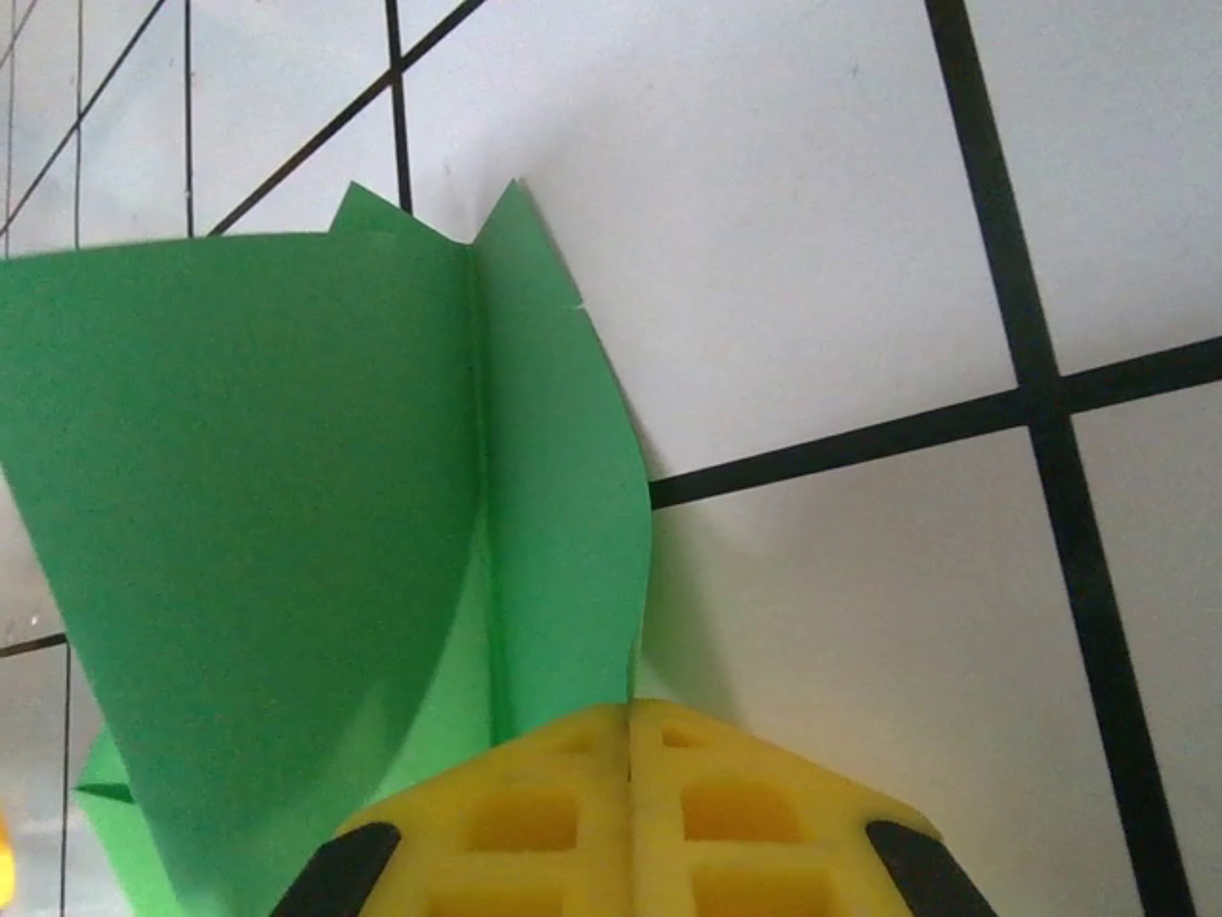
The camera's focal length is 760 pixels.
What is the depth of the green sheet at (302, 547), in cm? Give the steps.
Real size ≈ 7.0 cm
Opposite edges: (62, 605), (642, 466)
Size in pixels = √((642 − 62)² + (605 − 466)²) = 596 px
Distance from the camera = focal length × real size / size in pixels = 760 × 7.0 / 596 = 8.9 cm
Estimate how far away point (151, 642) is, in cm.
8.4
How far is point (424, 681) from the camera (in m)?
0.112
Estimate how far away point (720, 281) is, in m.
0.102
